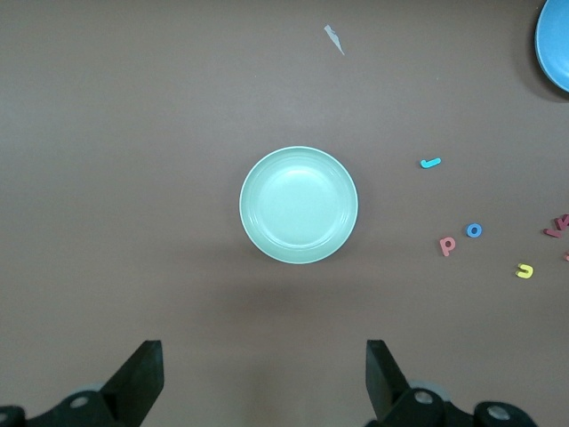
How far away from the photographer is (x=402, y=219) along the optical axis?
602 mm

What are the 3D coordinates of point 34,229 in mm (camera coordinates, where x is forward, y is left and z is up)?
(616, 457, -21)

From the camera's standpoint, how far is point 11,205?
0.610 m

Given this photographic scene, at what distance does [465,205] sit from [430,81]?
21.8 cm

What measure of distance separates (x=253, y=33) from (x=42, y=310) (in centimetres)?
62.8

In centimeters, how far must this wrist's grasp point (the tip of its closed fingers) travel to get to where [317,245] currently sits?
44.0

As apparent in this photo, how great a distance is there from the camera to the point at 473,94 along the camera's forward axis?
1.867 ft

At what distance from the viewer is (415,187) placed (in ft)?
1.946

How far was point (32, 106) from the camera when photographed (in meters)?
0.585

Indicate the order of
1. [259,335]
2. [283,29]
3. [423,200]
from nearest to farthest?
[283,29], [423,200], [259,335]

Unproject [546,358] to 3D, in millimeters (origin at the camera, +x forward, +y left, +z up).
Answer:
(634, -480, -261)

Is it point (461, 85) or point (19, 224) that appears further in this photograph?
point (19, 224)

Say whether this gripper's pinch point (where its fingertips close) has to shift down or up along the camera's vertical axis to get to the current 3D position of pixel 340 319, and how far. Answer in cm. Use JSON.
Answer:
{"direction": "down", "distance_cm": 12.5}

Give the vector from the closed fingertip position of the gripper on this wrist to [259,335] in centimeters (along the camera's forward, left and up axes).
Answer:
(47.3, 4.2, -15.7)

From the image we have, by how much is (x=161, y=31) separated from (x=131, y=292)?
0.456m

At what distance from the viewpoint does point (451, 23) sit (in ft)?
1.817

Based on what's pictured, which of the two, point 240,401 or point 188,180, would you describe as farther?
point 240,401

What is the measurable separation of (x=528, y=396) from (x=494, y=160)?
0.450 m

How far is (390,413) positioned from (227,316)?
1.852ft

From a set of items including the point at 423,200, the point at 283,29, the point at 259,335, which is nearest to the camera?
the point at 283,29

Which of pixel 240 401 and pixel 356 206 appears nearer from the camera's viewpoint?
pixel 356 206

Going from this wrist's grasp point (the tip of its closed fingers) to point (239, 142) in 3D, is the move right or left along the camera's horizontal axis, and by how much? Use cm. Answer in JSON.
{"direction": "left", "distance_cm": 7.1}

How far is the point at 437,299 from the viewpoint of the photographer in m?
0.621

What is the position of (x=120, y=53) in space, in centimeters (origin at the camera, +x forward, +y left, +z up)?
(57.0, 27.8, 27.3)

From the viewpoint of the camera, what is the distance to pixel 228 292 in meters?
0.626

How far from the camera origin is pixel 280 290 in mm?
624

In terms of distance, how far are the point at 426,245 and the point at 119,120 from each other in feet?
1.885
